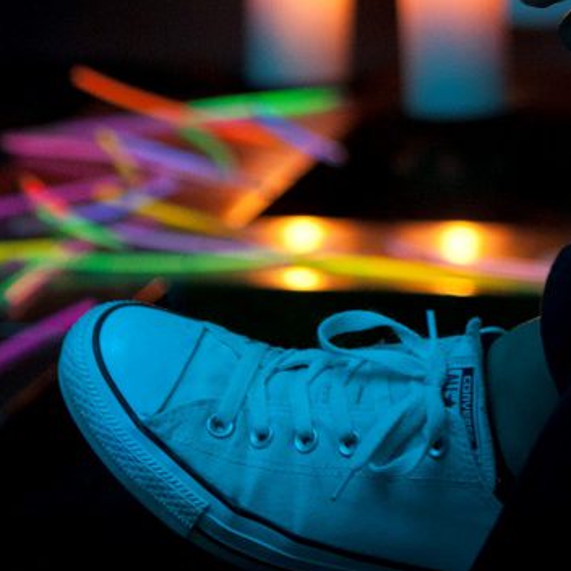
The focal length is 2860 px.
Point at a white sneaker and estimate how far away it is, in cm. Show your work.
Pixel: (296, 442)
Edges: (60, 375), (495, 498)
Size in the image = sqrt((495 - 60)**2 + (498 - 375)**2) = 452 px
Real size ~ 19.5 cm
Depth = focal length * real size / size in the image = 2860 * 19.5 / 452 = 123.4 cm
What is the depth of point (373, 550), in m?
1.230
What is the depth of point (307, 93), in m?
2.011
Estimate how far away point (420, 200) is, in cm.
178.3
